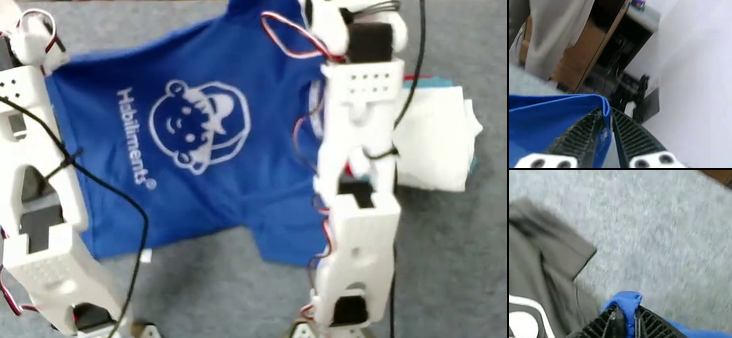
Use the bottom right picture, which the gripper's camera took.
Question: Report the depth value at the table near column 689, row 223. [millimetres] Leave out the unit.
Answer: 312

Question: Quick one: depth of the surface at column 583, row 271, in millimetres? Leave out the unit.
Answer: 288

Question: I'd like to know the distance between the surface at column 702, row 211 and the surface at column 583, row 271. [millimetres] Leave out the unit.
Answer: 167

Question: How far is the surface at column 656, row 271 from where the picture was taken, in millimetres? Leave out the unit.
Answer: 292

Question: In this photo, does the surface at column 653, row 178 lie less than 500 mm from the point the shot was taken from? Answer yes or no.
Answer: Yes

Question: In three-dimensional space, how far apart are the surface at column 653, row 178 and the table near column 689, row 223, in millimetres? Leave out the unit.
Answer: 74

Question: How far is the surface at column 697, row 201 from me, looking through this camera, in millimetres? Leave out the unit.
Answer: 321

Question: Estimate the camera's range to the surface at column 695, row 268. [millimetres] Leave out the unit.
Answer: 296

